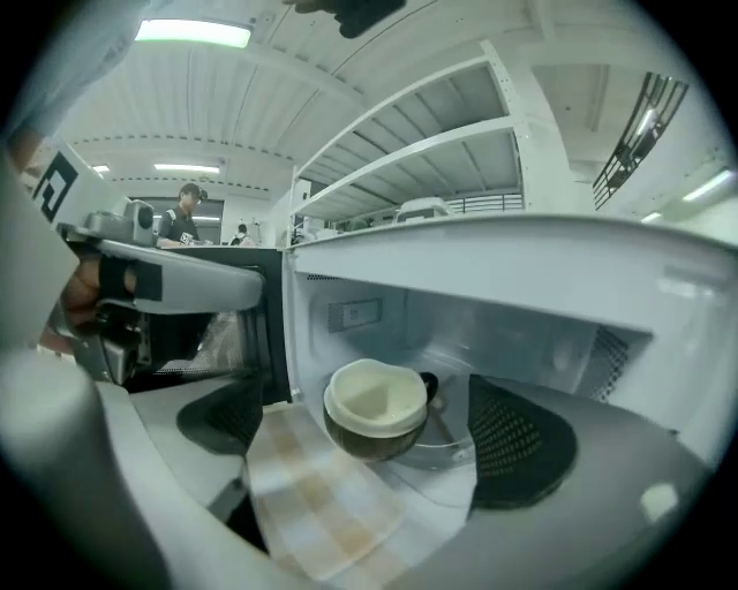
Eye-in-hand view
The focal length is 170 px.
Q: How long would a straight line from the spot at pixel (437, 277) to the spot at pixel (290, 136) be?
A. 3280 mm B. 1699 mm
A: A
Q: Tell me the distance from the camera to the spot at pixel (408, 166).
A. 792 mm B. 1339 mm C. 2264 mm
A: A
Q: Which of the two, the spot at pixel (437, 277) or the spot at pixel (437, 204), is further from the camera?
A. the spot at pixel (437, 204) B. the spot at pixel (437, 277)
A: A
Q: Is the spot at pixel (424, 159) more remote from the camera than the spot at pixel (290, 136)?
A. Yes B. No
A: B
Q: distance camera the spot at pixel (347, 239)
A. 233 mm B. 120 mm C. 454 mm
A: B
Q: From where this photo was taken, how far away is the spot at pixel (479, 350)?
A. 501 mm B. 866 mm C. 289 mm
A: C
